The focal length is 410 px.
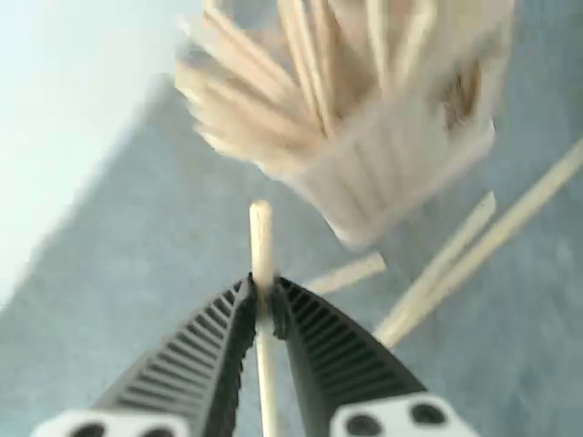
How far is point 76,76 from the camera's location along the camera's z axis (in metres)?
0.390

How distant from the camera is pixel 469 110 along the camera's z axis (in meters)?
0.249

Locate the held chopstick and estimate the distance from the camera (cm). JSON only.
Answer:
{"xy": [261, 240], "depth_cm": 12.4}

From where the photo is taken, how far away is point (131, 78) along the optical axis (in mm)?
430

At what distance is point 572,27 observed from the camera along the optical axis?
0.307 metres

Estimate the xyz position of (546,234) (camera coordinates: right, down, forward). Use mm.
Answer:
(177, 10, 285)

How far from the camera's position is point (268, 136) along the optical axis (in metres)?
0.215

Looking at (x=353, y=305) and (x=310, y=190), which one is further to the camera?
(x=353, y=305)

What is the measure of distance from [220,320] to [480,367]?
240 mm

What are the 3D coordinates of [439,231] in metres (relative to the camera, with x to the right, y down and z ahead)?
(0.113, 0.009, 0.311)

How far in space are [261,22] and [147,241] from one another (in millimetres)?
253

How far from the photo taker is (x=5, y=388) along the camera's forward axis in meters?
0.438

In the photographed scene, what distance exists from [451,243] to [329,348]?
0.237 metres

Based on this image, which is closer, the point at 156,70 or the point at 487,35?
the point at 487,35

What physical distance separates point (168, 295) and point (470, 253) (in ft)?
0.875

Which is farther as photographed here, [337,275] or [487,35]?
[337,275]

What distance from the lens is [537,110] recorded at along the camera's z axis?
30.5 cm

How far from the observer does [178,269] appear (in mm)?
393
